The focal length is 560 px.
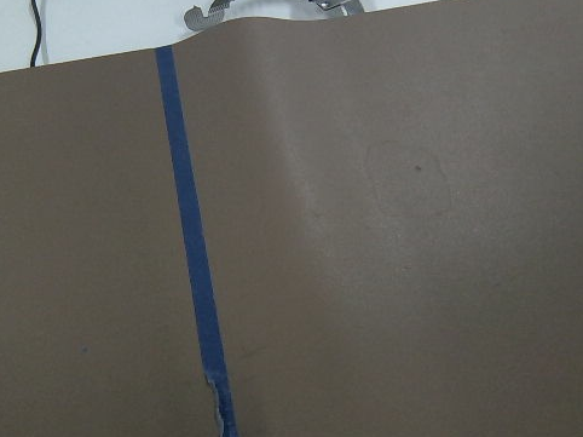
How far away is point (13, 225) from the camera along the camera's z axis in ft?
0.92

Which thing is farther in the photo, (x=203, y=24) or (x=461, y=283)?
(x=203, y=24)

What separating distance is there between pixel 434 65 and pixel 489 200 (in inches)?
3.61

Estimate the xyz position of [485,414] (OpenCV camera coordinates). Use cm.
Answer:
(8.2, 8.3, 24.1)

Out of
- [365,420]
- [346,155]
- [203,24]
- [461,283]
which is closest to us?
[365,420]

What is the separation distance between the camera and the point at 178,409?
240mm

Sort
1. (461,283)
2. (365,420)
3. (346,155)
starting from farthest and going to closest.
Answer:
(346,155), (461,283), (365,420)

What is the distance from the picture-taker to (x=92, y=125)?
0.31 meters

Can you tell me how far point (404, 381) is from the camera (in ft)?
0.81

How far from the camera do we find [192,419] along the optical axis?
23.8 cm

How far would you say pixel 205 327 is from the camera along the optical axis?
25.7 centimetres

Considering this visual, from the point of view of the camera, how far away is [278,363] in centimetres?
24.9

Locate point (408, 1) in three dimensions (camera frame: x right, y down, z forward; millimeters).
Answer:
(105, -195, 513)

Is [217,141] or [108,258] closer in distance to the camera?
[108,258]

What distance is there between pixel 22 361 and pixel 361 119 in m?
0.21

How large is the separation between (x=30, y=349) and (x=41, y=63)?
11.94 inches

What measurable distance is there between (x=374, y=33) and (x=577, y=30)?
0.401 ft

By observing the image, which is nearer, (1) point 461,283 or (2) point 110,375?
(2) point 110,375

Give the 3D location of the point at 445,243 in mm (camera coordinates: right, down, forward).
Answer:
(75, 12, 278)

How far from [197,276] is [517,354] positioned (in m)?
0.15

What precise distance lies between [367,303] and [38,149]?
19.4 cm

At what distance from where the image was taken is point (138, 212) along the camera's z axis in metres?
0.28

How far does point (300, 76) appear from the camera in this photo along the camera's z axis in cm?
32.7
